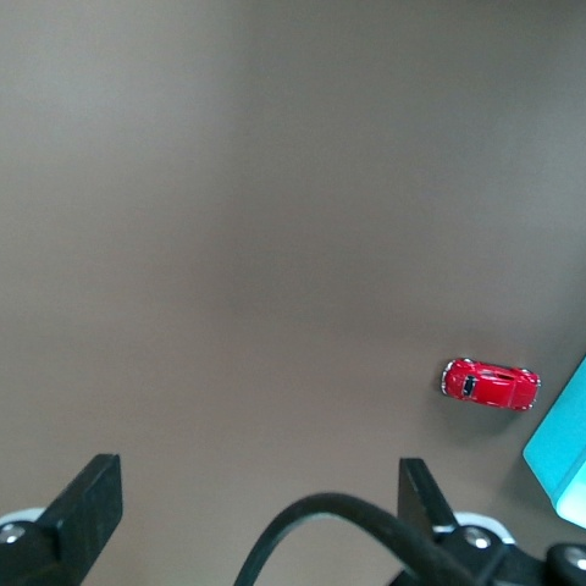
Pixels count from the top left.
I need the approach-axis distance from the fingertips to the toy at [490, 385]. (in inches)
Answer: 11.3 in
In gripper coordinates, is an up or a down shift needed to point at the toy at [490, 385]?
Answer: Down
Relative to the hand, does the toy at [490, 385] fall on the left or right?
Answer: Right
